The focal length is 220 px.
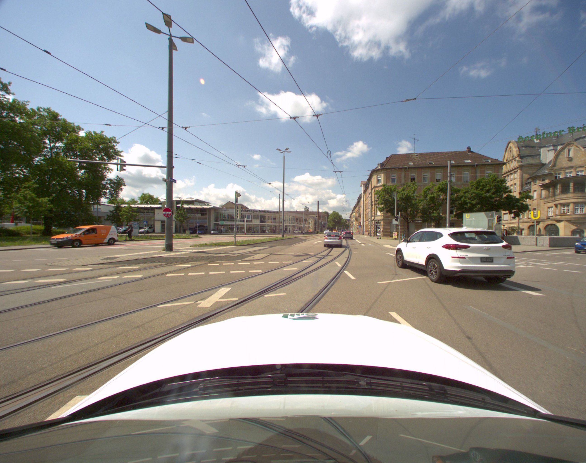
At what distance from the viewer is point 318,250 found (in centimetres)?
1573

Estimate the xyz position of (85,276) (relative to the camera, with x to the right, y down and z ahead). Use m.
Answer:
(-6.57, 1.43, 6.79)

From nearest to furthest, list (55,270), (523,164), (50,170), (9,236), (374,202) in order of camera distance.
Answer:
(55,270) → (9,236) → (50,170) → (374,202) → (523,164)

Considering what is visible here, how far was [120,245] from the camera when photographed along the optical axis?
2051 cm

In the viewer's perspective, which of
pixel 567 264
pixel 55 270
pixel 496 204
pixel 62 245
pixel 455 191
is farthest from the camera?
pixel 455 191

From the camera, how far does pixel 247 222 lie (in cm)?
6350

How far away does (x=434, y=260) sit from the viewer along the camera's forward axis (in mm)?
6722

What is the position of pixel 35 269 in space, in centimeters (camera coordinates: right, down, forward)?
(-933, 137, 782)

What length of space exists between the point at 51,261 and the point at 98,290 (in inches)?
292

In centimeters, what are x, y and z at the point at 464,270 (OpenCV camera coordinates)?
(422, 99, 553)

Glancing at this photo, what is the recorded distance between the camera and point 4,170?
27212 millimetres

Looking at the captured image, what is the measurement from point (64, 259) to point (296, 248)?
13.1 meters

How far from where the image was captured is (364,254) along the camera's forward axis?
13.6 metres

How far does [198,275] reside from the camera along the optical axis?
713 cm

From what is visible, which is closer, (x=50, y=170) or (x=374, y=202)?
(x=50, y=170)

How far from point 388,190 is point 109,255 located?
39.3 metres

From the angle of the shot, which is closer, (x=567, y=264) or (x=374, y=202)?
(x=567, y=264)

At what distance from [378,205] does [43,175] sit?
57435mm

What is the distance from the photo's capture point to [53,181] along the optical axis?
33.8 m

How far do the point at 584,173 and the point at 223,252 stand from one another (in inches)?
2483

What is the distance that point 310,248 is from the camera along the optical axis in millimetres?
17674

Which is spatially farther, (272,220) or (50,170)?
(272,220)

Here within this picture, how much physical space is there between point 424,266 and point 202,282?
6956 millimetres
